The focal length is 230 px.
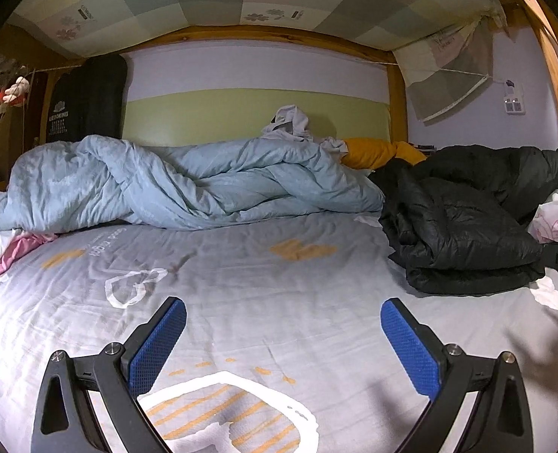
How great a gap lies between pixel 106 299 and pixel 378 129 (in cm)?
139.4

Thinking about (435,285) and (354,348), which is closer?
(354,348)

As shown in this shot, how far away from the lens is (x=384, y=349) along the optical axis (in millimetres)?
188

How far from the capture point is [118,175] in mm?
599

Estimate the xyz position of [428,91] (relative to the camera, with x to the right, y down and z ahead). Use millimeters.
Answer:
(728, -666, 820)

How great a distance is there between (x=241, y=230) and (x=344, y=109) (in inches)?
36.14

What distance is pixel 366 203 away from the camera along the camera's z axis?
0.779m

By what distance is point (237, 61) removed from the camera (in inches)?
36.06

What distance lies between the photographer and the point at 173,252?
47.9 cm

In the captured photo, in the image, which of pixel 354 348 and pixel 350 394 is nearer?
pixel 350 394

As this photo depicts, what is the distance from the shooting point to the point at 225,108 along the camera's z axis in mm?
967

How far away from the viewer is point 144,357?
0.210ft

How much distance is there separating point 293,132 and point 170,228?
621mm

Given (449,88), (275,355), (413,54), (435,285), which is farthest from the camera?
(413,54)

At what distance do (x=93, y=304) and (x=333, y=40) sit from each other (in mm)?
1415

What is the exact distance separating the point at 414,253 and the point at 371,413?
0.201 m

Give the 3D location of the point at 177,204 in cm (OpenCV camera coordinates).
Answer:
(-27.2, -6.1, 58.4)

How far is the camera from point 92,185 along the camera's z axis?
551 mm

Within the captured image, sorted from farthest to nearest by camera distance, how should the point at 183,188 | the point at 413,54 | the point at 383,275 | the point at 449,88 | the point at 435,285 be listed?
the point at 413,54
the point at 449,88
the point at 183,188
the point at 383,275
the point at 435,285

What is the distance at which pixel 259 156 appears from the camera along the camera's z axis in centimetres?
70.6

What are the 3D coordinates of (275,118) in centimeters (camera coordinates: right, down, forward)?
(-1.7, -47.7, 95.6)

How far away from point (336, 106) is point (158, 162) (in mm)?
925
